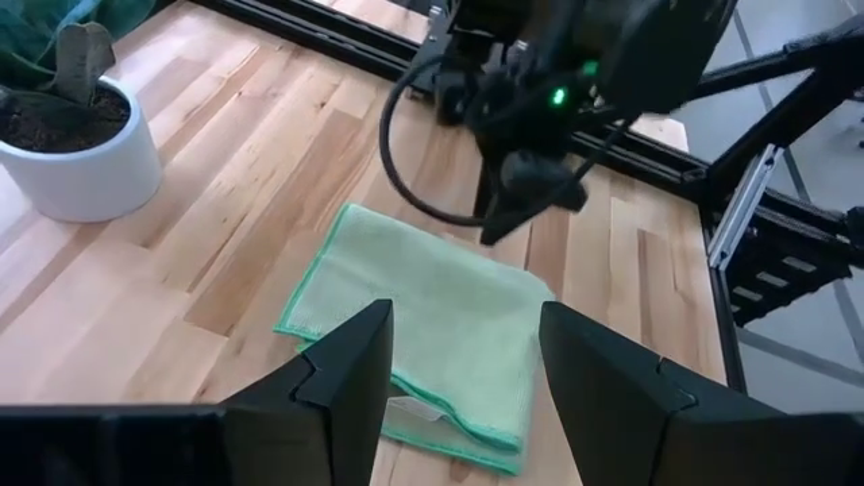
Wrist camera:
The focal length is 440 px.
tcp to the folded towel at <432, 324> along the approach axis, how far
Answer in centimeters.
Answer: 24.6 centimeters forward.
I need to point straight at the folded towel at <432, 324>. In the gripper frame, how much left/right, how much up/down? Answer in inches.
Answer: Move the gripper 0.5 inches left and 5.6 inches down.
